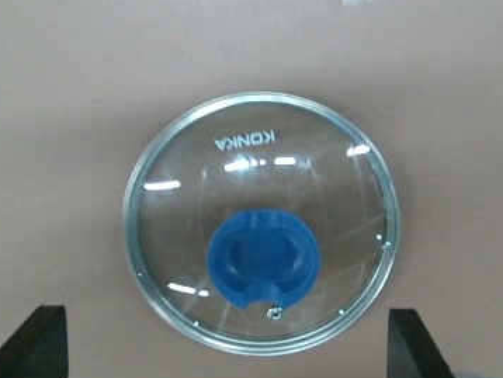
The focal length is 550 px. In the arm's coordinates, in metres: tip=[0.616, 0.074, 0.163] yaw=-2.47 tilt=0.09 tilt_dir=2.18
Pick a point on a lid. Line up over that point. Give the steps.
Lid: pixel (262, 215)
Going straight down, the gripper lands at: (248, 166)
Gap right in the picture: about 0.008 m
Gap up in the picture: about -0.020 m
Picture right, in the arm's axes = (cos(yaw), sin(yaw)) = (cos(-2.47), sin(-2.47)) = (-0.783, -0.622)
Picture up, in the arm's axes = (-sin(yaw), cos(yaw)) = (0.622, -0.783)
Move = gap right * picture right + gap up * picture up = 0.008 * (-0.783, -0.622) + (-0.020) * (0.622, -0.783) = (-0.019, 0.011) m
Goal = tip + move = (0.616, 0.074) + (-0.019, 0.011) = (0.597, 0.085) m
Distance to move = sqrt((-0.019)^2 + 0.011^2) = 0.022 m
Lined up before moving (within 0.02 m)? 0.022 >= 0.02, so no
